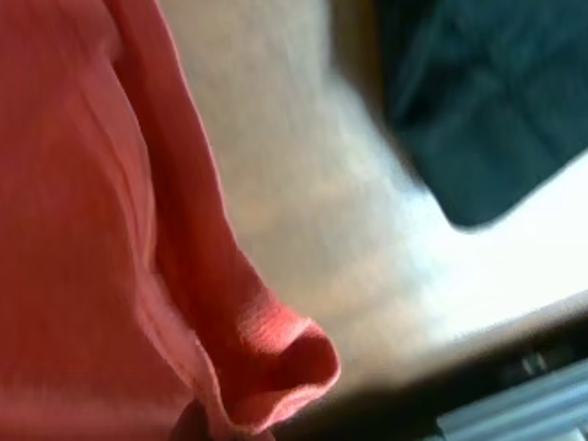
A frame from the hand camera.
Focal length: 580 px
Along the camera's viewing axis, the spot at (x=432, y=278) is 24.1 centimetres out.
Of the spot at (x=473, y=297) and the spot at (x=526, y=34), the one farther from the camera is the spot at (x=473, y=297).
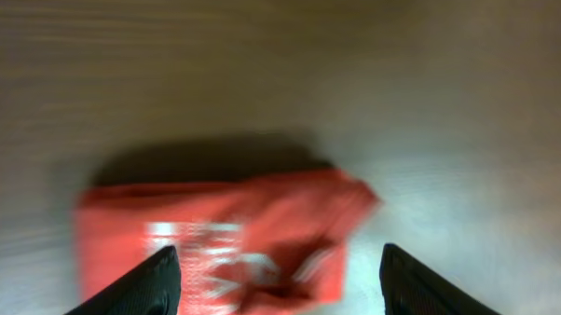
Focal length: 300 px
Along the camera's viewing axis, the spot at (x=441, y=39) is 30.9 centimetres out.
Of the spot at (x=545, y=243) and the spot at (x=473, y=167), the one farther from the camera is the spot at (x=545, y=243).
